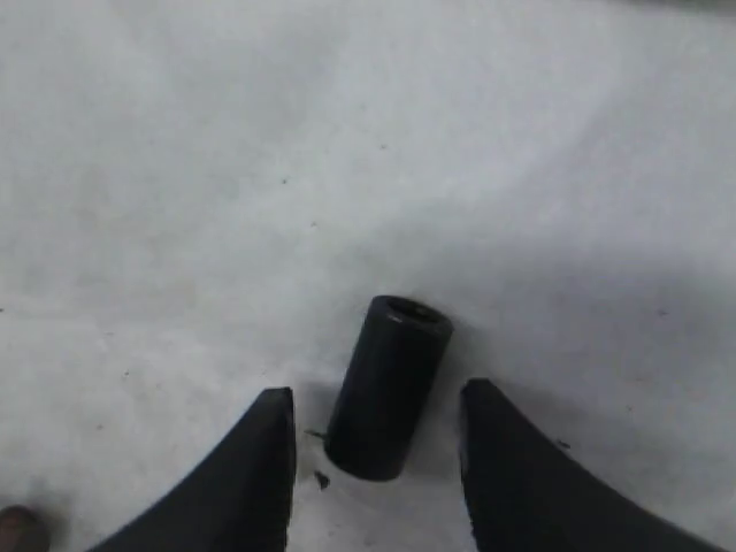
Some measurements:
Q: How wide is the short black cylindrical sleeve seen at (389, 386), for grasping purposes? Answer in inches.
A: 0.7 in
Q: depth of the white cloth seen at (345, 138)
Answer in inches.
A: 4.9 in
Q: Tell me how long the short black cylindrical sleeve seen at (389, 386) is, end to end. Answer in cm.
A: 3.8 cm
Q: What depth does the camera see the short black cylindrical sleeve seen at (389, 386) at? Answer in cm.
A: 11.5 cm
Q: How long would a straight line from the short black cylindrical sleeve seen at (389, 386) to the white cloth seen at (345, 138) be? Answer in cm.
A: 5.4 cm
